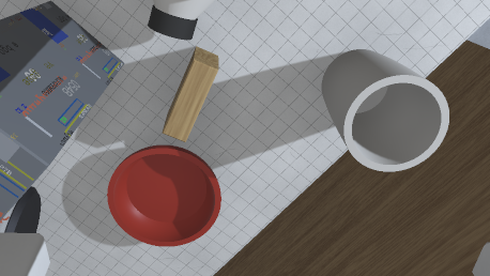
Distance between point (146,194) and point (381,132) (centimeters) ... 18
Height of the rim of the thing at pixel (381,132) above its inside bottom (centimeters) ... 8
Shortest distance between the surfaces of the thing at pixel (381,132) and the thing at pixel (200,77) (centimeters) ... 8
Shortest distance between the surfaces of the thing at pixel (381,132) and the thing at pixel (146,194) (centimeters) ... 9
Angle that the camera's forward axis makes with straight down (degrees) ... 24
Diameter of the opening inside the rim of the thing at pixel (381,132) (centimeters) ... 5
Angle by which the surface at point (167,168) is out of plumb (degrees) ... 90
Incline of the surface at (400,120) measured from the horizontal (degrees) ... 87
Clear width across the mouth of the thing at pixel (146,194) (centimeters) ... 8
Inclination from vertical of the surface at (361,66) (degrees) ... 2
